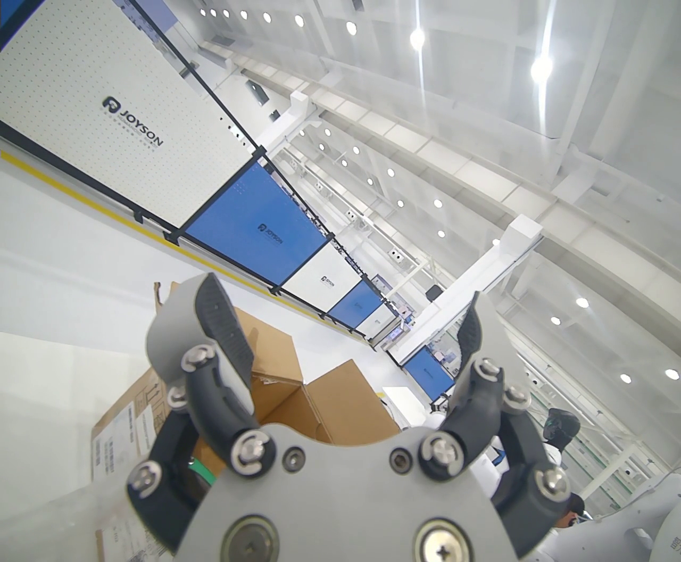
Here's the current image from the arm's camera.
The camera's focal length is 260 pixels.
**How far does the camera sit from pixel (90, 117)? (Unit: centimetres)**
144.3 centimetres

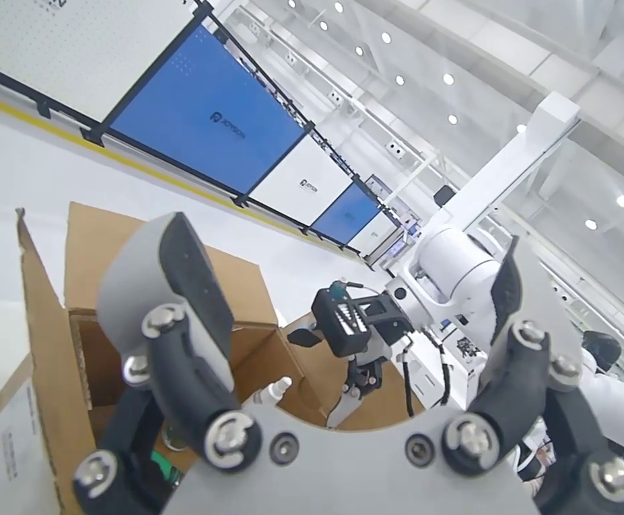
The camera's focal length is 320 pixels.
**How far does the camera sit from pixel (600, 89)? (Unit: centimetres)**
398.4 centimetres

